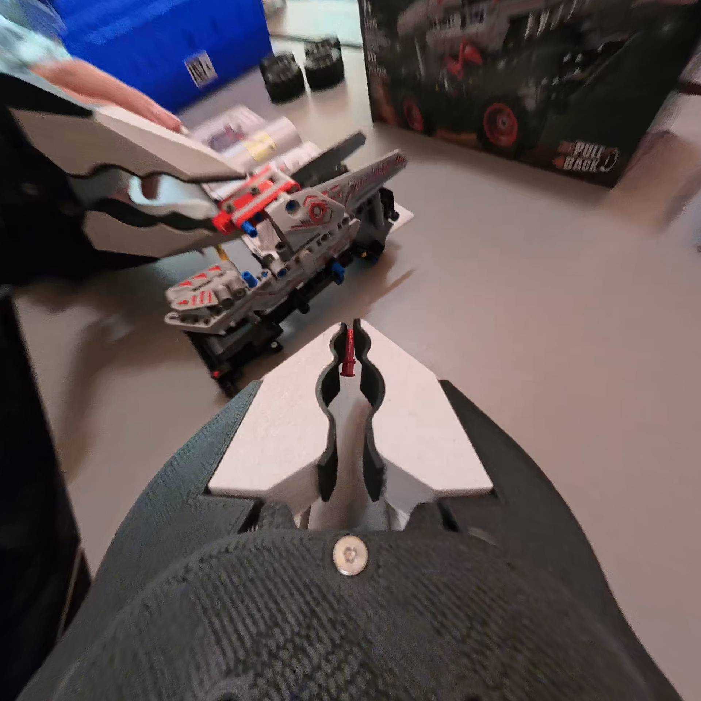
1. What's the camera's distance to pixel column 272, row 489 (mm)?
64 millimetres.
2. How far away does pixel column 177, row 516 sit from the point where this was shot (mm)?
59 millimetres.
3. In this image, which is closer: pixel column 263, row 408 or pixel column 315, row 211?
Pixel column 263, row 408.
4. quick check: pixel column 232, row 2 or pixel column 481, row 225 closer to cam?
Pixel column 481, row 225.
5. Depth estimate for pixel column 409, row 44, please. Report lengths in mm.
261 millimetres.
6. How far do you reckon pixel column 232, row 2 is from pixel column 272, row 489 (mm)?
695 millimetres.
